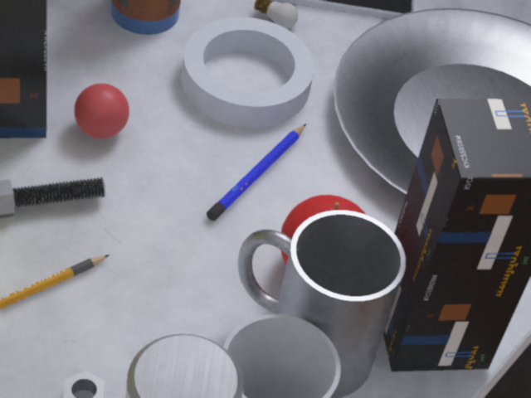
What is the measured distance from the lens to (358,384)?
87.0 cm

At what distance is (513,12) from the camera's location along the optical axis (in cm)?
117.6

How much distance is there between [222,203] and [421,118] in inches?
7.89

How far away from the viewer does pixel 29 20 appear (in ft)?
2.97

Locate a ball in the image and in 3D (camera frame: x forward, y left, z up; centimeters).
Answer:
(101,110), at (97.2, 12.4, 6.7)

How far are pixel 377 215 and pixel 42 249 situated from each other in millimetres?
255

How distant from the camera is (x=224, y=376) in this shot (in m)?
0.72

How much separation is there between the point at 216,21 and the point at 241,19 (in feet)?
0.07

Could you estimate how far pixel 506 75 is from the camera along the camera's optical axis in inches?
43.71

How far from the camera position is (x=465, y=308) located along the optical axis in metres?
0.84

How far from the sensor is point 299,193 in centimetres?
99.2

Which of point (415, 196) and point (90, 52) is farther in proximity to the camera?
point (90, 52)

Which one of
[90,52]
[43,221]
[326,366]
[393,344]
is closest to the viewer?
[326,366]

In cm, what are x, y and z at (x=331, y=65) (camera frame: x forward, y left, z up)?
(109.5, -5.6, 11.4)

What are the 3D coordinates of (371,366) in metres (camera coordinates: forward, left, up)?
(0.872, -0.072, -0.114)

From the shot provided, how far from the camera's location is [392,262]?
83.2 centimetres

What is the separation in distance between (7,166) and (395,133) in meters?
0.31

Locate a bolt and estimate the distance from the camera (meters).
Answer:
[47,193], 0.937 meters

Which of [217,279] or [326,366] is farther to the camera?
[217,279]
